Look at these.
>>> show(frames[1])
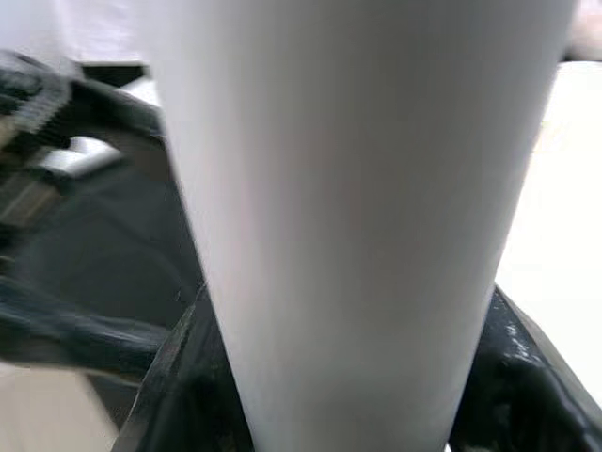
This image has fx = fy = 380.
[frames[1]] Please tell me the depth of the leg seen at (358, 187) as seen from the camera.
Roughly 4.6 cm from the viewpoint.
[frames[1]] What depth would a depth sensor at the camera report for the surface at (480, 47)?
About 4.0 cm.
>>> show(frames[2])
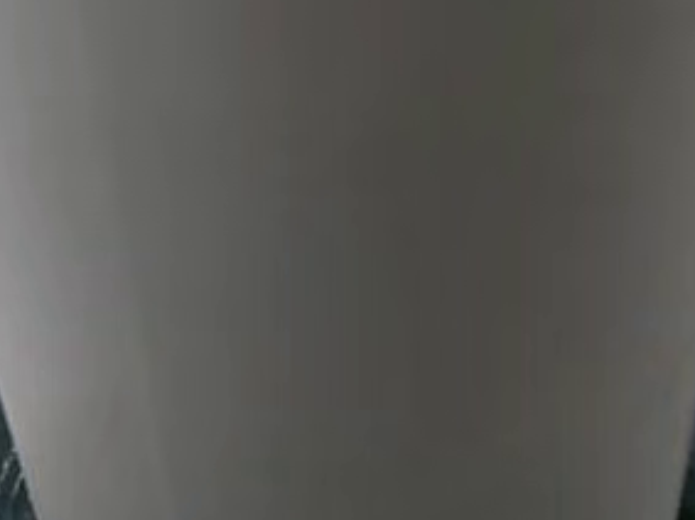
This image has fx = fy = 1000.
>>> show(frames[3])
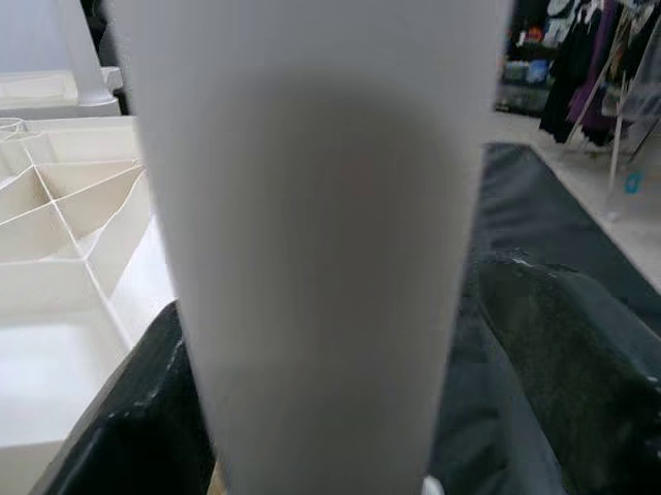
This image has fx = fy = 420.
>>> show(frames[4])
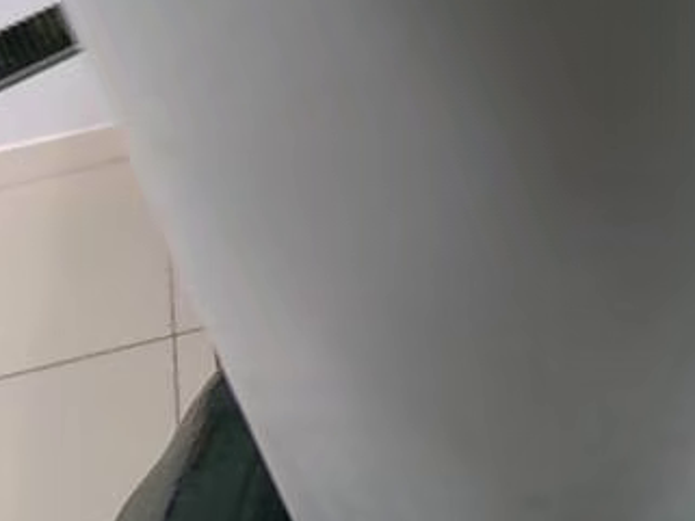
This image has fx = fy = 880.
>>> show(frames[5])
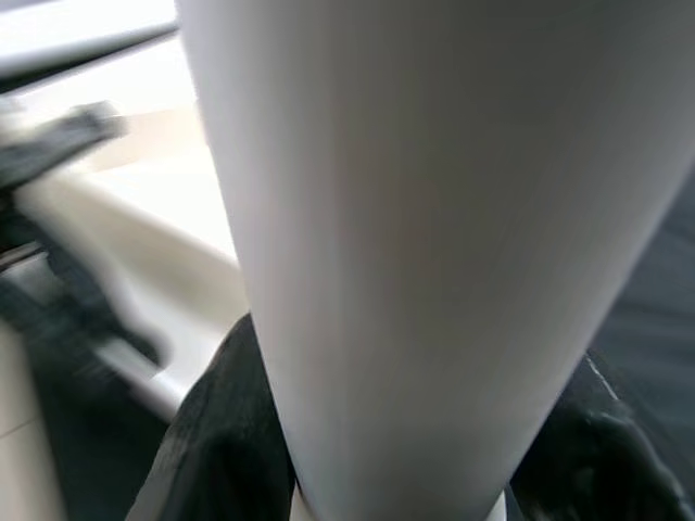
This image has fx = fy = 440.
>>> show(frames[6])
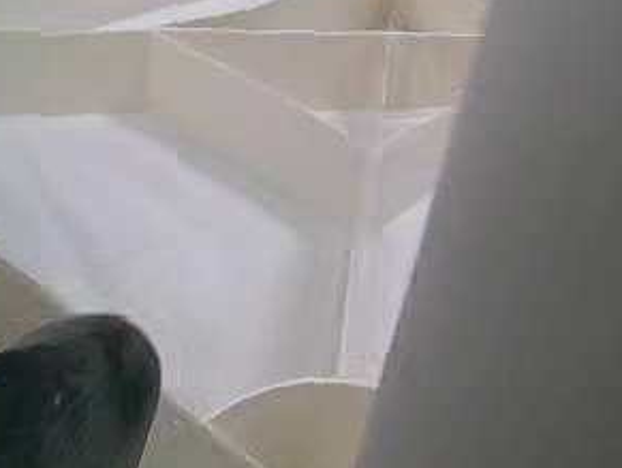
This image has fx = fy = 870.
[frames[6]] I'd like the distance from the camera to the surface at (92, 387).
The surface at (92, 387) sits about 8.0 cm away.
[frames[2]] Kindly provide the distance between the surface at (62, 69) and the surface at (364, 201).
1.6 cm
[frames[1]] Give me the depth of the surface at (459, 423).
6.1 cm, roughly.
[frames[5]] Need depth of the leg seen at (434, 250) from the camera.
The depth is 5.0 cm.
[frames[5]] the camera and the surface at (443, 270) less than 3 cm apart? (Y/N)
N
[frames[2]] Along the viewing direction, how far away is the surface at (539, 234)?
Roughly 5.4 cm from the viewpoint.
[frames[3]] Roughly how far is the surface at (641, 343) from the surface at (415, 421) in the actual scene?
Straight line: 3.2 cm.
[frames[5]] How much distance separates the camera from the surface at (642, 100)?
Approximately 4.2 cm.
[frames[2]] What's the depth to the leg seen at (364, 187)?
Estimated at 5.1 cm.
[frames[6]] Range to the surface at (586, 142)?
Maybe 7.3 cm.
